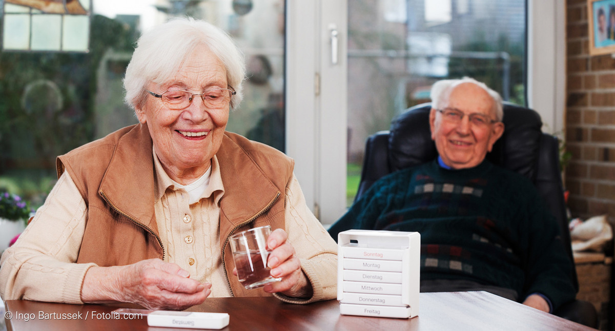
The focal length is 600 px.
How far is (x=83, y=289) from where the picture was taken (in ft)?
4.09

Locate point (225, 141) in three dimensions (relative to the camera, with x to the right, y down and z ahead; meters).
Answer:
(-0.24, -0.07, 1.75)

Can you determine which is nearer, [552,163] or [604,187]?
[552,163]

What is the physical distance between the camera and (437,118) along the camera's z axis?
2580 mm

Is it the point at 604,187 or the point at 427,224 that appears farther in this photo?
the point at 604,187

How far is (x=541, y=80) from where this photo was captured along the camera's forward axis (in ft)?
10.6

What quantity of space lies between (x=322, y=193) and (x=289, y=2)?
38.4 inches

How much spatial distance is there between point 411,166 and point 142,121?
4.37 feet

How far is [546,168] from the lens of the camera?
2.48 meters

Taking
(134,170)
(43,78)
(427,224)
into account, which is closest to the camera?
(134,170)

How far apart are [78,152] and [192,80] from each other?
0.35 meters

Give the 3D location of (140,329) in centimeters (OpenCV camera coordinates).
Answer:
(-29, 29, 105)

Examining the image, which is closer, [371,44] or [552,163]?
[552,163]

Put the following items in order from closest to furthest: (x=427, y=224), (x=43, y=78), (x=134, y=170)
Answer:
(x=134, y=170) → (x=427, y=224) → (x=43, y=78)

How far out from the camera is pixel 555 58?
10.7 feet

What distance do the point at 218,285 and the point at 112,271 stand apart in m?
0.37

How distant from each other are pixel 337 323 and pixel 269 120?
202 centimetres

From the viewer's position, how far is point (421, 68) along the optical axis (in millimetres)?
3146

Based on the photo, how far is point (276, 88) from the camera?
305 cm

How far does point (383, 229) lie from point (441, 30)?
4.24 feet

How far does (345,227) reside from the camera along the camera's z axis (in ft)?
8.04

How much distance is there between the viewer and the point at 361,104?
3105mm

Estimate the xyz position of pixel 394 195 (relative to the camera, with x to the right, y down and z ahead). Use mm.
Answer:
(360, 126, 2488)
